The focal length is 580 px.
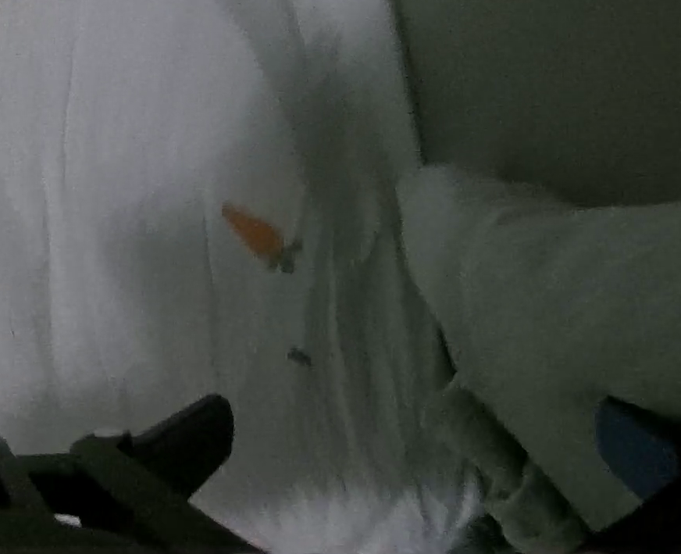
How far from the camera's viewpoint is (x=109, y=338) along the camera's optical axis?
1.531 ft

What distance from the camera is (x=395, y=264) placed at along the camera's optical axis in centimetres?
47.5

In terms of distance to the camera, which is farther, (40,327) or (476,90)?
(40,327)

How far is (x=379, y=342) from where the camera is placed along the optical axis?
20.27 inches

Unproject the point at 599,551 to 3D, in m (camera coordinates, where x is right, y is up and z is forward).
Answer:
(0.028, -0.031, 0.055)

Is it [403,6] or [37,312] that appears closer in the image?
[403,6]

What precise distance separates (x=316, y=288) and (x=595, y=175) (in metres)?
0.292

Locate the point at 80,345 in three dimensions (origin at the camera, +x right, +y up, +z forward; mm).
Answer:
(-227, -60, 468)

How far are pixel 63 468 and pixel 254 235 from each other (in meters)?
0.352

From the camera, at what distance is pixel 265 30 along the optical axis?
1.161ft

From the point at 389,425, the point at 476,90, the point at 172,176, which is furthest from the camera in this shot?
the point at 389,425

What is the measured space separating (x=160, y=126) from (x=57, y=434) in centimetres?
34.6

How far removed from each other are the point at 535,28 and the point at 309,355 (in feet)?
1.168

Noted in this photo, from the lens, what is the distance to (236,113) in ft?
1.244

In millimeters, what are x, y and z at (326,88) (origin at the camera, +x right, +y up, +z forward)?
(-11, 129, 385)

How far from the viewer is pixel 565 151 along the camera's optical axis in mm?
217

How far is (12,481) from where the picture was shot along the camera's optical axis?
0.247 ft

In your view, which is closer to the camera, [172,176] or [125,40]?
[125,40]

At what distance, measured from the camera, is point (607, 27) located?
0.517 feet

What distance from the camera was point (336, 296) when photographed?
0.475 metres

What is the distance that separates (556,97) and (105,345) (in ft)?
1.344

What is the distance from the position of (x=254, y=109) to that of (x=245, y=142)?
0.024 metres

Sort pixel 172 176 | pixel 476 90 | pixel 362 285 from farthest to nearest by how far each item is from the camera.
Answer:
pixel 362 285
pixel 172 176
pixel 476 90
